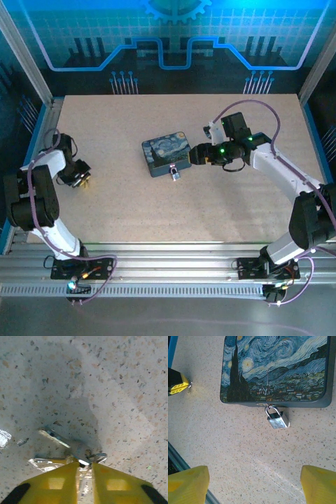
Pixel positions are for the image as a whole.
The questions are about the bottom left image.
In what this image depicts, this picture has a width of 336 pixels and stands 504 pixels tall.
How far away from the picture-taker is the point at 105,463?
0.11 metres

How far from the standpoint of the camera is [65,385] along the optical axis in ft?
0.26

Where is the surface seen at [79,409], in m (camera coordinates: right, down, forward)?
(-0.003, -0.006, 0.087)

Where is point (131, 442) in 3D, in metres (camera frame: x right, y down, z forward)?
(0.036, 0.017, 0.104)

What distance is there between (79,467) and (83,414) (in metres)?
0.04

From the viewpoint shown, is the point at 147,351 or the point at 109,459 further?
the point at 109,459

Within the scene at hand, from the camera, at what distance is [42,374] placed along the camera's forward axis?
0.08 m

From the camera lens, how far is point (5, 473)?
0.09m

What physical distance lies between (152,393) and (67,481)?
0.08m

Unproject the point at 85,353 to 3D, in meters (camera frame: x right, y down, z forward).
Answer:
(0.001, -0.037, 0.076)

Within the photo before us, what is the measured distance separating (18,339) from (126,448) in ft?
0.32

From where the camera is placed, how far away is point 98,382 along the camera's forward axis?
83 millimetres

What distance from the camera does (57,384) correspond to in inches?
3.11

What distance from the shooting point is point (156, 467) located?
0.388ft

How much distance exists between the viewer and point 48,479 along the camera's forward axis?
6.9 cm

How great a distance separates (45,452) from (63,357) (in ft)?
0.20

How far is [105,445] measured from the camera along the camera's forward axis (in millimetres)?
100

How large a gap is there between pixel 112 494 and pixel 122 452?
2.05 inches

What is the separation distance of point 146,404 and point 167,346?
1.46 inches

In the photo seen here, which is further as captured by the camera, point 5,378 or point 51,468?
point 51,468
